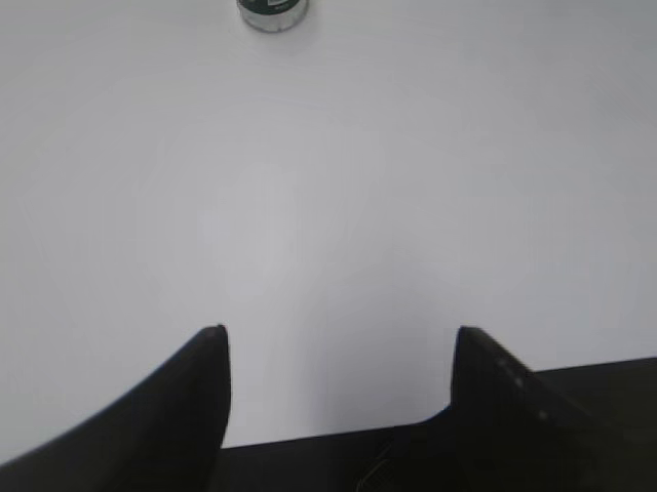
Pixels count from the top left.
I'd like to know the distance between point column 310, row 459 and point column 46, row 219. (in m) Reply in plain English.
The Euclidean distance from point column 310, row 459 to point column 46, row 219 measures 0.262 meters.
What's the distance to point column 264, row 313 from the camera position? (in m) Reply in plain English.
The distance between the lens and point column 264, row 313 is 0.369 meters.
Is point column 222, row 81 less than 0.8 meters away from where the picture was taken?
yes
Depth reading at point column 310, row 459? (in m) Reply in plain English.
Looking through the camera, point column 310, row 459 is about 0.341 meters away.
